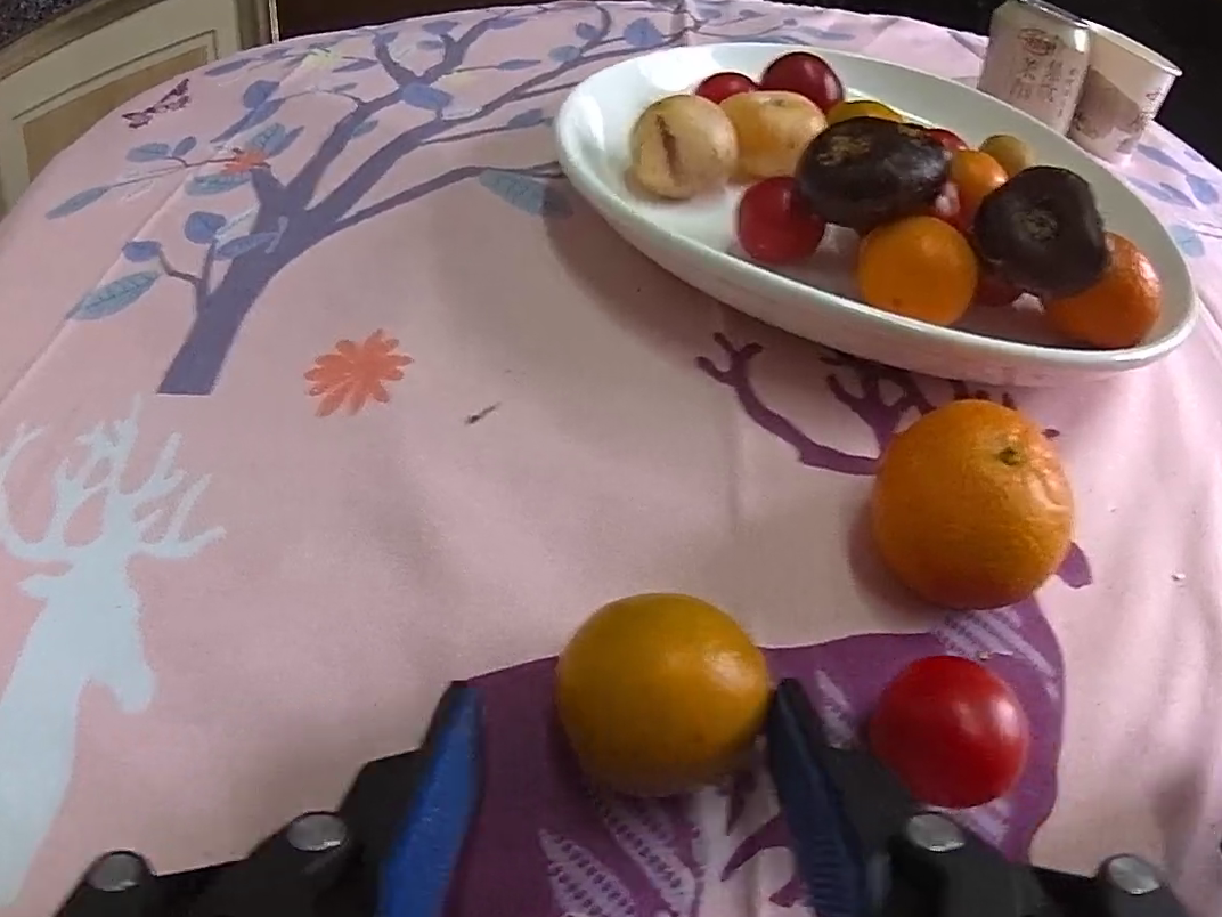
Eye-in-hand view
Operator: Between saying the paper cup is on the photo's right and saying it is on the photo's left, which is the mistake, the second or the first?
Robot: the second
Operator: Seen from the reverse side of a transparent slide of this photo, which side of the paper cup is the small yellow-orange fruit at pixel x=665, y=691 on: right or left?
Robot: right
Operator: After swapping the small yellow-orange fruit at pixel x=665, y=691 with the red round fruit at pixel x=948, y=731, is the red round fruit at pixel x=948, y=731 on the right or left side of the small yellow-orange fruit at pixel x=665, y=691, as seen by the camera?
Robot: left
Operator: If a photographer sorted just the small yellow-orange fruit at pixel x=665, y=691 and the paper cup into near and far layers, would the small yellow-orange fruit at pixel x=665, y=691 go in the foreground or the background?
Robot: the foreground
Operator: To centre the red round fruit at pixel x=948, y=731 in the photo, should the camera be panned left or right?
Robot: right
